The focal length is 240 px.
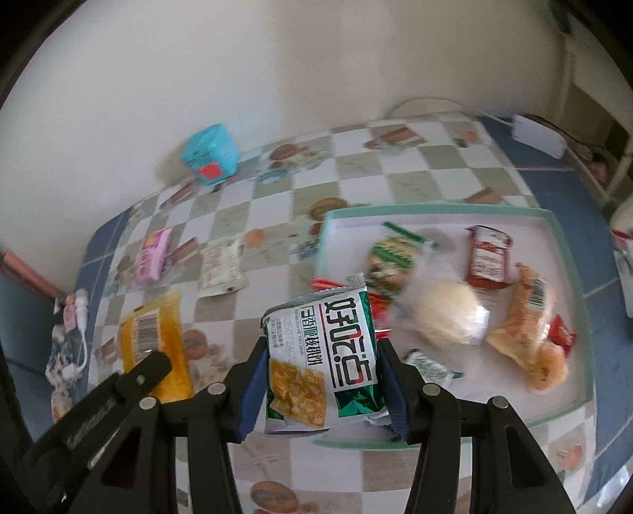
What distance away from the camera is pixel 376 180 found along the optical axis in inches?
12.11

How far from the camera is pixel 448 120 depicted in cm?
33.0

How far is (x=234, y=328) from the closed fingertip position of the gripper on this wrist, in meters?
0.17

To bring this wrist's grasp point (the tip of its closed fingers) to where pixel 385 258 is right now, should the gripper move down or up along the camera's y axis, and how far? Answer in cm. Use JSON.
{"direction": "up", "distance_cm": 5.5}

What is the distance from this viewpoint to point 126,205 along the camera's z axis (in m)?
0.49

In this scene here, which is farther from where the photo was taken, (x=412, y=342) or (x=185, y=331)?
(x=185, y=331)

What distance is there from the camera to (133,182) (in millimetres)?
434

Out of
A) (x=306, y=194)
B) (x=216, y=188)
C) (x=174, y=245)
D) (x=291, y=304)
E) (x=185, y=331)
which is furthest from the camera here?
(x=216, y=188)

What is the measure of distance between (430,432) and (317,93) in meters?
0.46

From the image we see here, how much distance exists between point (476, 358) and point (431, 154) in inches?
11.47

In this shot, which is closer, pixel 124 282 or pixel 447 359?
pixel 447 359

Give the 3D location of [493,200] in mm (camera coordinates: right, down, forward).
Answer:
(227, -102, 249)

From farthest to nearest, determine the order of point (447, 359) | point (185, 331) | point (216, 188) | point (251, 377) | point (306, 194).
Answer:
point (216, 188) > point (306, 194) > point (185, 331) > point (447, 359) > point (251, 377)

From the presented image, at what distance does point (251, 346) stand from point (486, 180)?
0.37m

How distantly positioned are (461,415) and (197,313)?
0.30 meters

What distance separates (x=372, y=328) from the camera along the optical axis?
0.339ft

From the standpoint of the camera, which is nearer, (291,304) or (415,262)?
(291,304)

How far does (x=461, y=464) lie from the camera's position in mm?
144

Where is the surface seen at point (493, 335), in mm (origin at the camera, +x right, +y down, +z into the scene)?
(148, 49, 166)

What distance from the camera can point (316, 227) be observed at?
29.5cm

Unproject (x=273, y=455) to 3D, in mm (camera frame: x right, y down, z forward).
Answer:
(-47, 174, 190)

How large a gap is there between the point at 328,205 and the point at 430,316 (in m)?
0.20

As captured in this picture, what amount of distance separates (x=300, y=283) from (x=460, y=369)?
0.616ft

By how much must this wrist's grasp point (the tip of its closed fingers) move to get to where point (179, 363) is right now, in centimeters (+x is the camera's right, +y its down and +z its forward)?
(-10.2, 2.5, 1.6)

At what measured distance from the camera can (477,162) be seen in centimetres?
28.3

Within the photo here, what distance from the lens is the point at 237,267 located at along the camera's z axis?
0.28 m

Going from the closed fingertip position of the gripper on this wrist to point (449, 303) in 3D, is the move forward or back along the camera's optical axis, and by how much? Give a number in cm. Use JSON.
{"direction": "forward", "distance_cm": 4.5}
